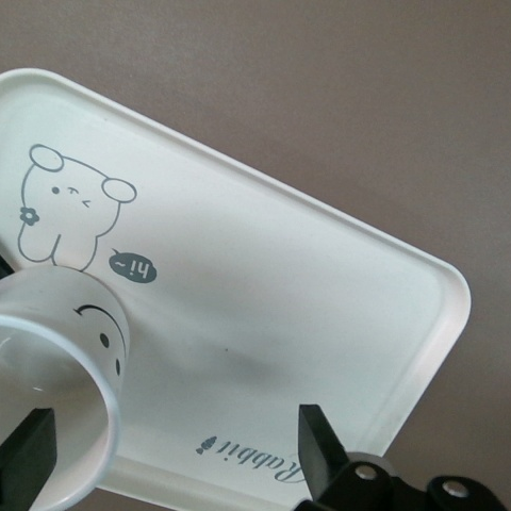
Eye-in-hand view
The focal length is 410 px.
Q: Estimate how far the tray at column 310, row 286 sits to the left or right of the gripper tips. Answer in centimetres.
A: About 7.4cm right.
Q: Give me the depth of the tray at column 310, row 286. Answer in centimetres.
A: 25.1cm or so.
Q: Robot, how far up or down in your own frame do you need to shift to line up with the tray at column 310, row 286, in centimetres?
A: Move 3.8cm up.
